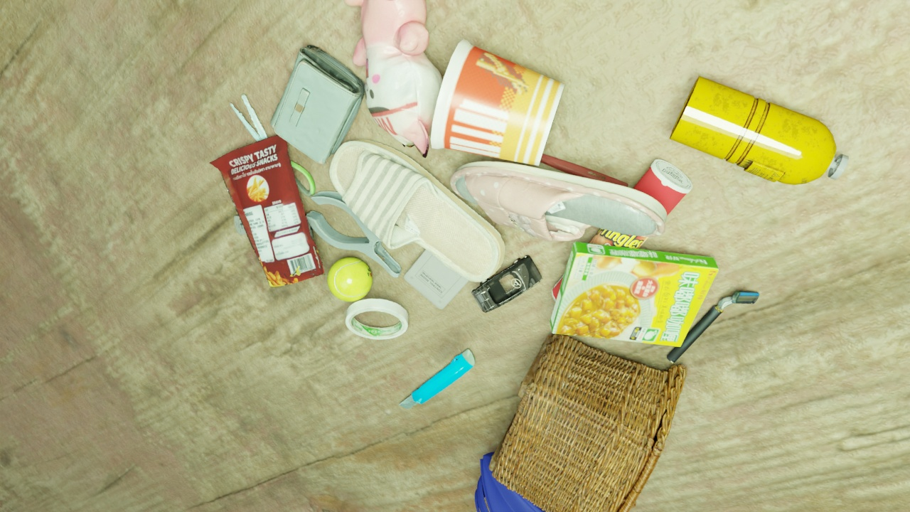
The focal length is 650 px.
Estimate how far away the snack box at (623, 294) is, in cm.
78.6
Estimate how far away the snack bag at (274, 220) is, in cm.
94.3
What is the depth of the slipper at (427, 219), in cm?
85.6
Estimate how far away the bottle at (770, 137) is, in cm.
66.6
